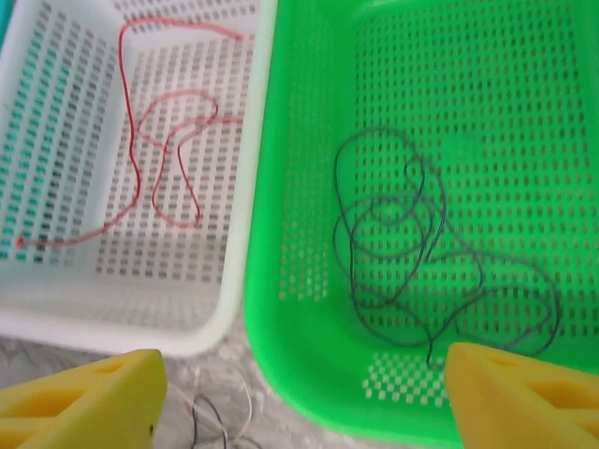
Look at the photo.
Would the fingertips end up short of the white basket at (x=151, y=284) if the gripper moved forward exactly 16 inches?
[A] Yes
[B] No
[B] No
Which horizontal direction in the frame leads the green basket at (x=485, y=84) to the white basket at (x=151, y=284)?
[A] right
[B] left
[B] left
The white basket at (x=151, y=284) won't move. To reach it, does the green basket at (x=485, y=84) go up or down in the image?
[A] down
[B] up
[A] down
